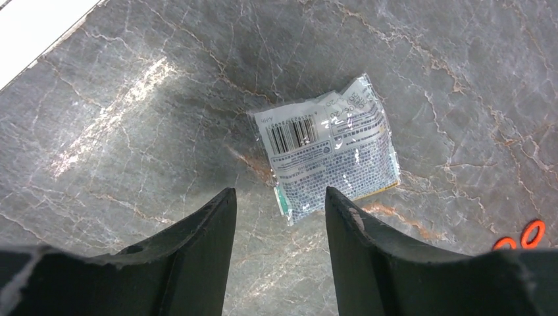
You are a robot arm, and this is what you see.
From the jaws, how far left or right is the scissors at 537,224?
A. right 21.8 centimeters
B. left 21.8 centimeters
A
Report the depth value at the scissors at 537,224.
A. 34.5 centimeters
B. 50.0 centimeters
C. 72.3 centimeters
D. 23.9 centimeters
D
